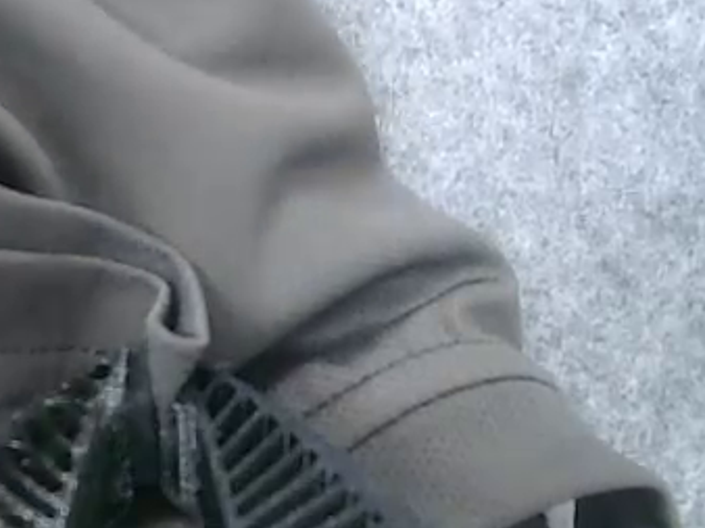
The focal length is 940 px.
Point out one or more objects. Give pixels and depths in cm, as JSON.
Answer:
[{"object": "sleeve cuff", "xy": [509, 412], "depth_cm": 13.8}]

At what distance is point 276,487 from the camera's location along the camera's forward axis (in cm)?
10.9

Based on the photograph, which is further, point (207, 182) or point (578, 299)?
point (578, 299)

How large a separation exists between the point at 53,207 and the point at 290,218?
0.035 m

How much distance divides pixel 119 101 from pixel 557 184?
0.081m

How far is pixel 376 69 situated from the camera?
16.8cm

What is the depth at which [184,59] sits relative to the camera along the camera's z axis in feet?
0.470

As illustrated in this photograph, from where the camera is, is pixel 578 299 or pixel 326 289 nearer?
pixel 326 289

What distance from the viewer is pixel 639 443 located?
0.170 meters

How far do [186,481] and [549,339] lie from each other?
0.073 meters

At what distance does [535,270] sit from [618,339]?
0.062 ft

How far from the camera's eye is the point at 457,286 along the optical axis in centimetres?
14.8

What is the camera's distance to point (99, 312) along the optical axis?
5.08 inches

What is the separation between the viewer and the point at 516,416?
0.138 m

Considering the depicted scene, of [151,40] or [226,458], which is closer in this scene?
[226,458]

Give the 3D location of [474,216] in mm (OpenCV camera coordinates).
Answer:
(21, -8, 168)

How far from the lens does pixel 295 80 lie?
5.80 inches

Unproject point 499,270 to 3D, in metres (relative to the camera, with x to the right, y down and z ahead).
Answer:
(0.023, 0.001, 0.152)
